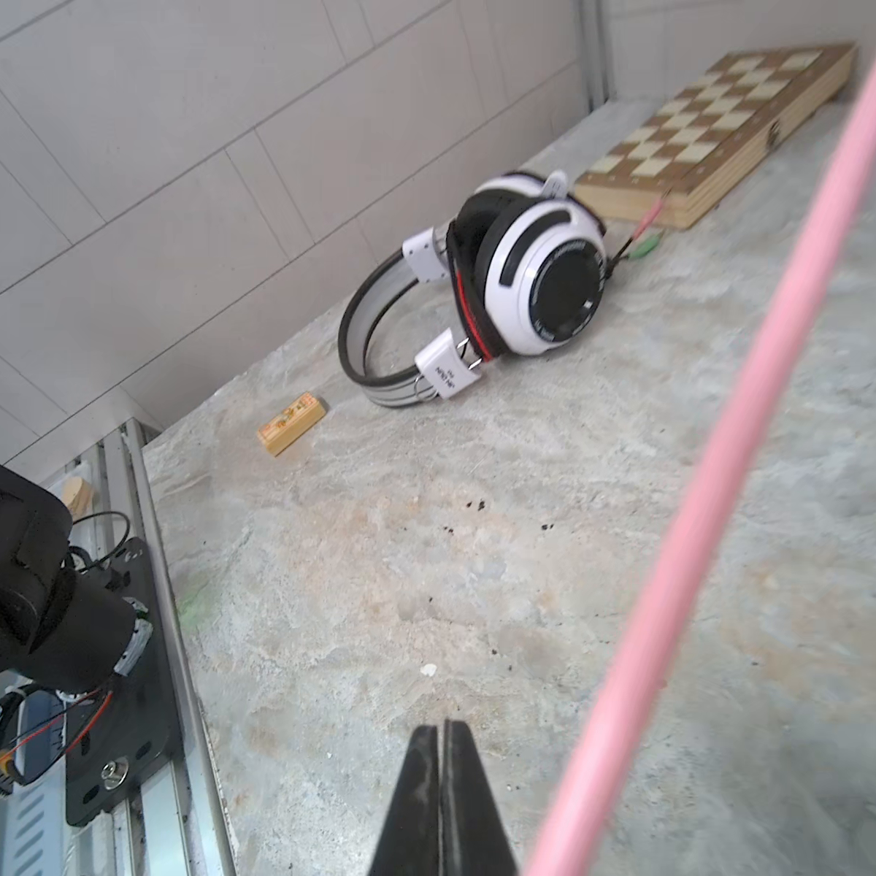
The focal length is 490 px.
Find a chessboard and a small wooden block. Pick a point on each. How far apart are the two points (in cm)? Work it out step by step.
Chessboard: pixel (709, 135), depth ≈ 43.5 cm
Small wooden block: pixel (306, 412), depth ≈ 43.9 cm
Gap in the image plane ≈ 42.6 cm
Depth gap = 43.9 − 43.5 = 0.4 cm
Straight-line distance = √(gap in the image plane² + depth gap²) = √(42.6² + 0.4²) = 42.6 cm
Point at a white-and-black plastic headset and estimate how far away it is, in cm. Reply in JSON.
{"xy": [520, 250], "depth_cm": 32.4}
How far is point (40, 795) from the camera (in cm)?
30.7
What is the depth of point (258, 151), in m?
0.524
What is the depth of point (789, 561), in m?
0.237
